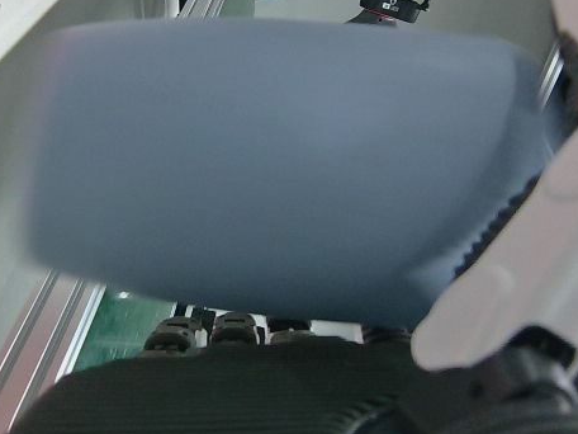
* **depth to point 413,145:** 10.5 centimeters
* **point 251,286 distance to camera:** 12.0 centimeters
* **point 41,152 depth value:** 11.2 centimeters
